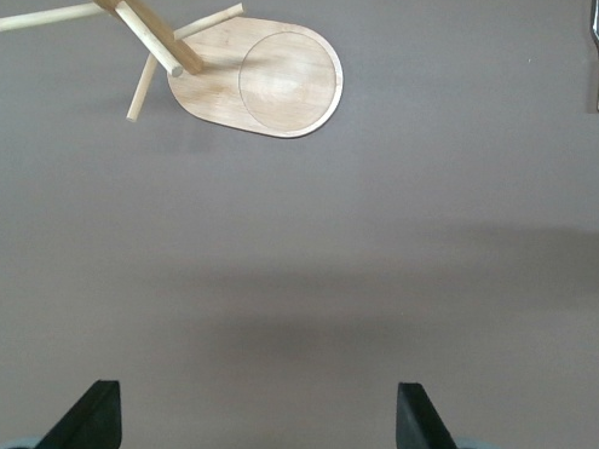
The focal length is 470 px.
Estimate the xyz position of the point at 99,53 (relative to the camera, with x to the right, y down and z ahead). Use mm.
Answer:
(-252, -215, 579)

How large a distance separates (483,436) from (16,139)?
0.72m

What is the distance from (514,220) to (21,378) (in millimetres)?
687

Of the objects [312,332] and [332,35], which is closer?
[332,35]

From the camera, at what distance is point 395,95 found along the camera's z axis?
0.57 metres

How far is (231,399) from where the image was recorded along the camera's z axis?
0.63m

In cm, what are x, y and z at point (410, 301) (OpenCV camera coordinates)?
(14.2, 9.9, 60.5)

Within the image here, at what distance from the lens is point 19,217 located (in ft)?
2.00

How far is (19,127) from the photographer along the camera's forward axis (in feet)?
1.95

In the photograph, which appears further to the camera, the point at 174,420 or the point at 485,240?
the point at 174,420

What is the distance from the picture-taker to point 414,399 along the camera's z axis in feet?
0.45

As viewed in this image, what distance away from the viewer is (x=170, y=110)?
23.04 inches

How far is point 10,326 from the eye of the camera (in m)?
0.63

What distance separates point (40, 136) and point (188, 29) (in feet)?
0.90

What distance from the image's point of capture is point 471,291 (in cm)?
60.1

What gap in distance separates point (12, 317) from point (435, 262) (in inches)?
22.28

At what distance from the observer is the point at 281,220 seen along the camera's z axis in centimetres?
59.8

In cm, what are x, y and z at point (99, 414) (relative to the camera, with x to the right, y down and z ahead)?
(-5.7, 5.5, 13.4)

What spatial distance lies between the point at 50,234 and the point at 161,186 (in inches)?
6.46

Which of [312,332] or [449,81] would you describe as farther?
[312,332]

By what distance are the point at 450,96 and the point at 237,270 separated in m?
0.34
